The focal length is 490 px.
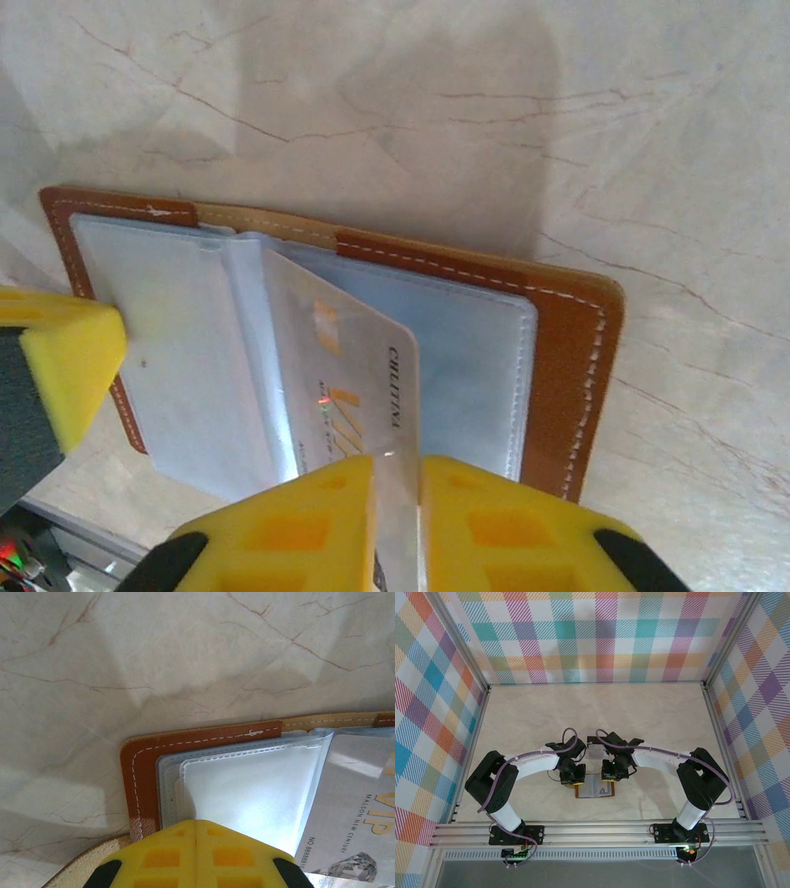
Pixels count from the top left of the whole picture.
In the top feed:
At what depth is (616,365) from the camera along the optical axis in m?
0.100

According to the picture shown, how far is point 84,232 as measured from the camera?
0.135m

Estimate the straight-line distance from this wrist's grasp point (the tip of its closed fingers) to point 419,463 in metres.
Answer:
0.005

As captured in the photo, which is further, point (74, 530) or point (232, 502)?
point (74, 530)

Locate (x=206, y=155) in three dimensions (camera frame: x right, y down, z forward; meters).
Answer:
(-0.044, -0.034, 0.116)

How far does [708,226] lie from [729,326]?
2.0cm

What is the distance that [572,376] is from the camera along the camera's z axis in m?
0.093

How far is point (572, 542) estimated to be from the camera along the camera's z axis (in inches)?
2.37

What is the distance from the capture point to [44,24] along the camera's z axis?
117 millimetres

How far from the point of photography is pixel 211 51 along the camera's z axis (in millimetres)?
103

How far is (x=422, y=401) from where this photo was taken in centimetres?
10.8

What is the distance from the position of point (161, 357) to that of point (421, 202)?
0.316 ft

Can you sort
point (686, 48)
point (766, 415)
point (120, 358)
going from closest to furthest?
point (686, 48), point (766, 415), point (120, 358)

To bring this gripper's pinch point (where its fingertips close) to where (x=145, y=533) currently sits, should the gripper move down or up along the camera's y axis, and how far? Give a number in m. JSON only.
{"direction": "down", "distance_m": 0.080}

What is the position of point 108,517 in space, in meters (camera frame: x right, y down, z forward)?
(-0.141, 0.111, 0.242)

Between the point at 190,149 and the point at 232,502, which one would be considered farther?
the point at 232,502

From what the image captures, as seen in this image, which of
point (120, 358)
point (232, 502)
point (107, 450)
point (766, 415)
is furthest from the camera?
point (107, 450)

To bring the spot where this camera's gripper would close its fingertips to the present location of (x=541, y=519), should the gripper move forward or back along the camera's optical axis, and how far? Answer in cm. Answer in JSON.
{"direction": "back", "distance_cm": 2.5}

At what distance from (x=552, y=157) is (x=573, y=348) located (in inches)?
1.39

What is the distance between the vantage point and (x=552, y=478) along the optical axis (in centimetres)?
10.7

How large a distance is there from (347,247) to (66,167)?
3.69 inches

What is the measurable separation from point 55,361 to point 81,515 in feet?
0.641

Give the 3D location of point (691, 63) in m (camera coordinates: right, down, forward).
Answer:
(0.046, -0.036, 0.073)

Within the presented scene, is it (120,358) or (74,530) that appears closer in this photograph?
(120,358)

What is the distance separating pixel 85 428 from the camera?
12.4 cm

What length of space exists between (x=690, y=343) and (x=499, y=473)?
4.8 cm

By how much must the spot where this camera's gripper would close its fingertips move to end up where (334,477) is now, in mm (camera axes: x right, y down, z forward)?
(-11, -5, -13)
